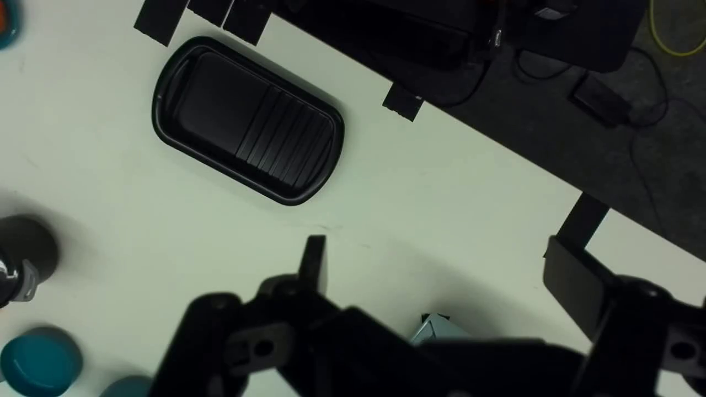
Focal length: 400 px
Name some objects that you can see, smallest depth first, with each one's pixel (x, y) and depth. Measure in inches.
- black metallic mug: [29, 253], 21.7 in
- black rectangular tray: [213, 104], 22.3 in
- teal bowl: [33, 365], 25.5 in
- black power adapter: [589, 94], 54.0 in

